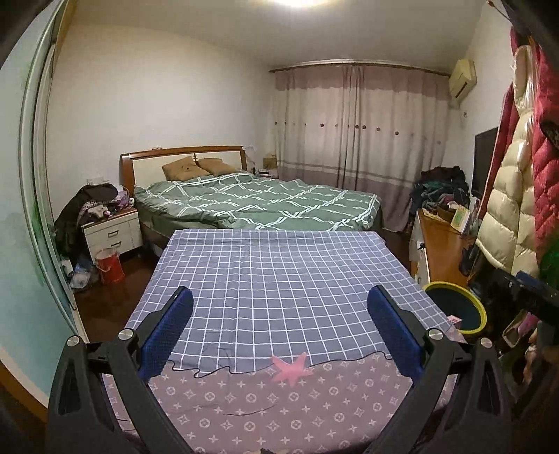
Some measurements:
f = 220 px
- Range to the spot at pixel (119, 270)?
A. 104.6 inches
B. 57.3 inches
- B.
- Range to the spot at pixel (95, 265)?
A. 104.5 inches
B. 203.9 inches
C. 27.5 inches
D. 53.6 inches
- D.
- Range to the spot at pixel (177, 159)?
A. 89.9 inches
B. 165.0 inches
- A.
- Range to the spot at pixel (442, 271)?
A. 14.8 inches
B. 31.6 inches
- B.
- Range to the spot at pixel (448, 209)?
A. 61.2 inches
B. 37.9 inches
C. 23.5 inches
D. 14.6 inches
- A.
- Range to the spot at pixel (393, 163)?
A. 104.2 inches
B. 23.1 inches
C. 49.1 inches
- A.
